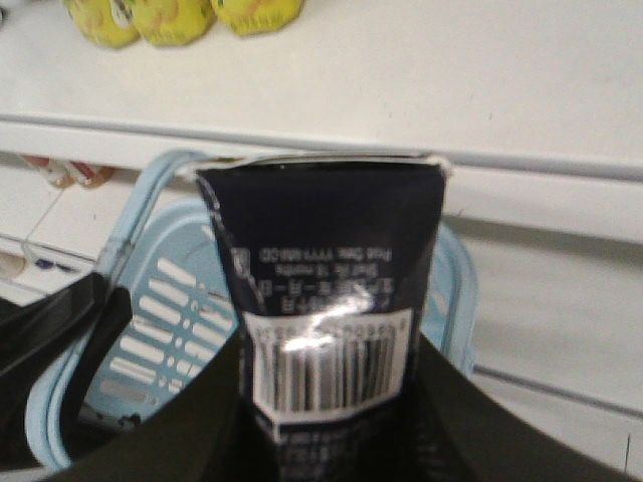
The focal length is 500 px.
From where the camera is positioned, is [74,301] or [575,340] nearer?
[74,301]

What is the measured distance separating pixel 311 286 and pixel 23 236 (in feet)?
2.64

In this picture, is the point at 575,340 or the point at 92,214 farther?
the point at 92,214

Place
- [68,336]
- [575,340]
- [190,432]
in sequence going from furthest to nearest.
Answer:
[575,340], [68,336], [190,432]

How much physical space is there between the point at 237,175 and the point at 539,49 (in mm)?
246

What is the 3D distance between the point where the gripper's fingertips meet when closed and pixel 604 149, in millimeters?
170

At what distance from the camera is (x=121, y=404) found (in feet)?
1.03

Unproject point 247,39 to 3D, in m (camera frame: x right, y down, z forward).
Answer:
(-0.057, -0.143, 0.383)

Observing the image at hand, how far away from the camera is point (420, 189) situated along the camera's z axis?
0.08 m

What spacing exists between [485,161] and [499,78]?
0.178ft

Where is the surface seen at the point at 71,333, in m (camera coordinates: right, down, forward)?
(-0.115, 0.050, 0.231)

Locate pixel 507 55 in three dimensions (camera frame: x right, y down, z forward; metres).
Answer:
(0.102, -0.093, 0.274)

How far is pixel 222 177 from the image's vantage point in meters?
0.08

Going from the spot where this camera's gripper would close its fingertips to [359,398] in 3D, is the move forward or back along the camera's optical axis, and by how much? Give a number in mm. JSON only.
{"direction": "back", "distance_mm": 39}

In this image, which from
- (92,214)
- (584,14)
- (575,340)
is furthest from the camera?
(92,214)

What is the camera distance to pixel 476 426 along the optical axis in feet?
0.24

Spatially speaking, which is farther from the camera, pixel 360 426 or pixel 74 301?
pixel 74 301

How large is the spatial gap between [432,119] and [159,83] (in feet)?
0.74

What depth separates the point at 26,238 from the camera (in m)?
0.74

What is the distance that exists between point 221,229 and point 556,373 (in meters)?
0.47

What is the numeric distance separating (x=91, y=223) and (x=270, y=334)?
73.5cm

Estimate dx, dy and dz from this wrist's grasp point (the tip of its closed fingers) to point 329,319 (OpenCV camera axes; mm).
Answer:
(1, -15, -42)

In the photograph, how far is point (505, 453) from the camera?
0.213 ft

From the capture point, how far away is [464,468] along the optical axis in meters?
0.06

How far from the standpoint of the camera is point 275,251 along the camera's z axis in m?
0.08

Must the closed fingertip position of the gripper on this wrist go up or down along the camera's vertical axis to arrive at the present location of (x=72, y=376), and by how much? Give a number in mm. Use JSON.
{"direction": "down", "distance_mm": 40}

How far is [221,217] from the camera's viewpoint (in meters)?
0.08
